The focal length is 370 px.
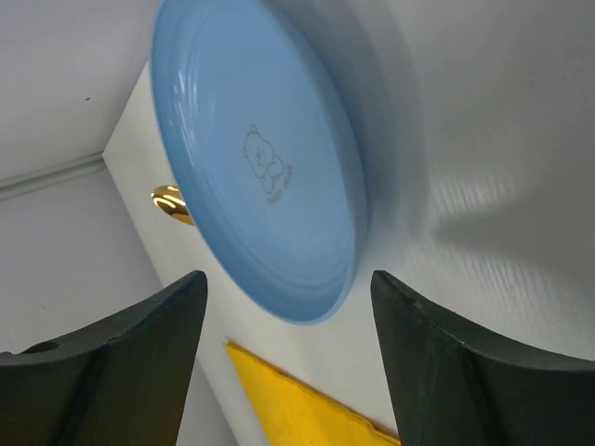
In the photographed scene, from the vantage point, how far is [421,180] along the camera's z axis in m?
0.145

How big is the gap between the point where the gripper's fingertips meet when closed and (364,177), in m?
0.059

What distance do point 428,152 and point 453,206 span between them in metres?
0.023

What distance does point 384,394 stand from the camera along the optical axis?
0.230 metres

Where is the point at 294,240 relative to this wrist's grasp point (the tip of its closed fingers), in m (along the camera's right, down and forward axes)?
(0.002, -0.011, 0.089)

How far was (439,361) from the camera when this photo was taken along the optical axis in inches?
3.19

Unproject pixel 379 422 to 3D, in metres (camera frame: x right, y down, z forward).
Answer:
(0.057, 0.135, 0.249)

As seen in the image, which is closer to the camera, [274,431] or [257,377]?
[257,377]

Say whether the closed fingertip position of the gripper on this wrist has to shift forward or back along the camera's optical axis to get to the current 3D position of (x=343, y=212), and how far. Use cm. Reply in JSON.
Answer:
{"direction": "forward", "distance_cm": 4.0}

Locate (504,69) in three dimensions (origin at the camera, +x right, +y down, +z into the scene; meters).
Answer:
(0.061, -0.046, 0.106)

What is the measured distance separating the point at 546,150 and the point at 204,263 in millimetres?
370

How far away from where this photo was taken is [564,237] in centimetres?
11.2

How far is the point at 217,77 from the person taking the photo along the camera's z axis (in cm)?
23.0

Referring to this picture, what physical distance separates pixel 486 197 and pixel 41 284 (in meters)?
0.748

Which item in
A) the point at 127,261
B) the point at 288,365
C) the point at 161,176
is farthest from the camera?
the point at 127,261

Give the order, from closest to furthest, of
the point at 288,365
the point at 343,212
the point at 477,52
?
the point at 477,52
the point at 343,212
the point at 288,365

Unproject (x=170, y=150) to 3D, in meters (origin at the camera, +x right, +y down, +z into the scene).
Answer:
(-0.098, -0.059, 0.281)

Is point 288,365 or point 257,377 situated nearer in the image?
point 288,365

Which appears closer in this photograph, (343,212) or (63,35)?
(343,212)

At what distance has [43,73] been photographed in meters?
0.284

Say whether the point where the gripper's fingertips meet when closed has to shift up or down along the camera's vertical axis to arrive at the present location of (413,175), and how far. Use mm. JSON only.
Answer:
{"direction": "up", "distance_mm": 41}

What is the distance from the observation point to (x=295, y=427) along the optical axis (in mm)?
394

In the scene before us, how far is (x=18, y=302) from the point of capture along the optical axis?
628 millimetres

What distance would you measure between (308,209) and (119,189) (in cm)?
56.1

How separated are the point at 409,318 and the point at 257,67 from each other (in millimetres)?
157

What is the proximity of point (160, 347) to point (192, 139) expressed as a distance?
21.1 cm

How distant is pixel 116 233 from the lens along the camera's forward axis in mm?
713
